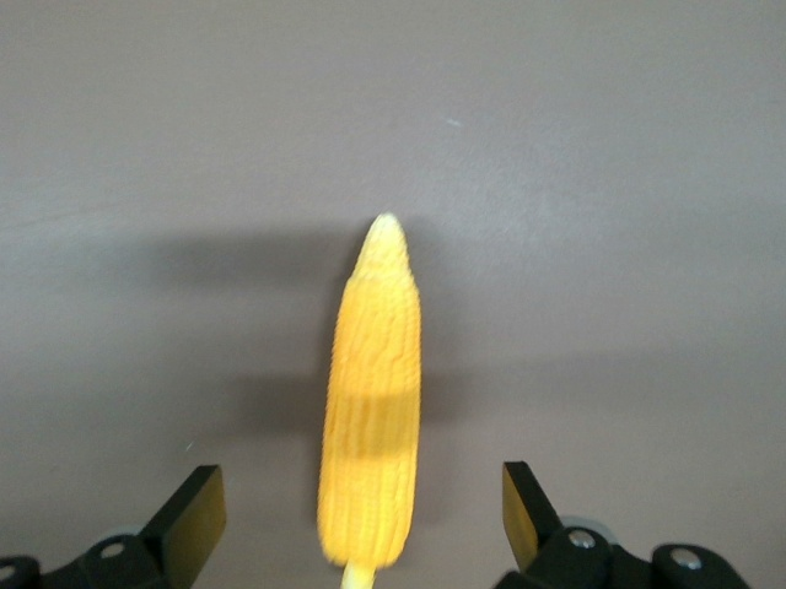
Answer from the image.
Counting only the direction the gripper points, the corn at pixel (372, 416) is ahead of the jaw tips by 6.1 centimetres.
